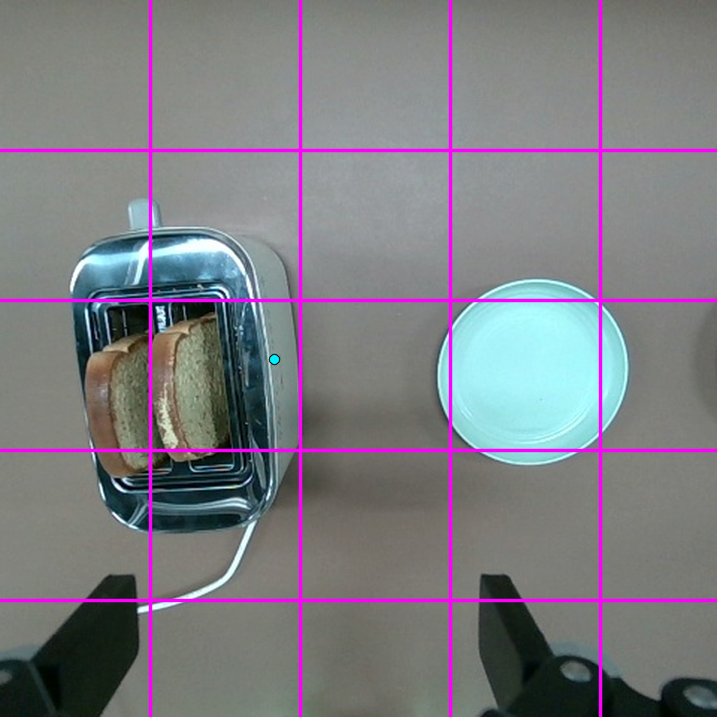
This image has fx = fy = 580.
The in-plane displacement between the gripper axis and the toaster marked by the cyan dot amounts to 52 millimetres left and 38 millimetres up.
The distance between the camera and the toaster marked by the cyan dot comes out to 494 millimetres.
